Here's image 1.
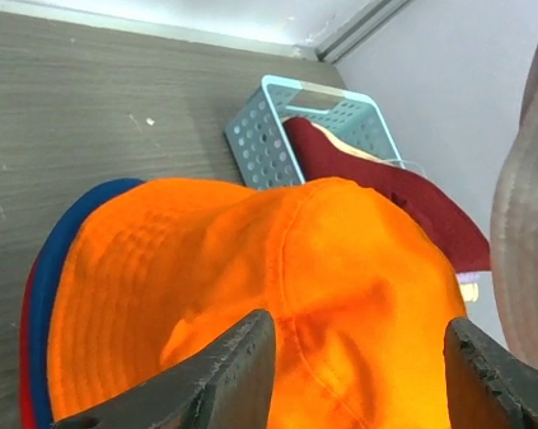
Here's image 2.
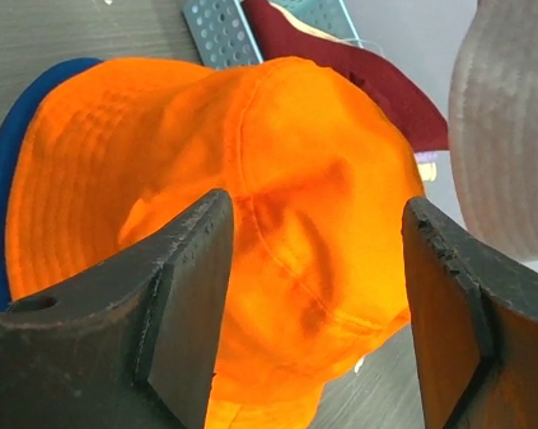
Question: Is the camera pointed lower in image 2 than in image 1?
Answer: yes

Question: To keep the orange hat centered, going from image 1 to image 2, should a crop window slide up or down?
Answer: up

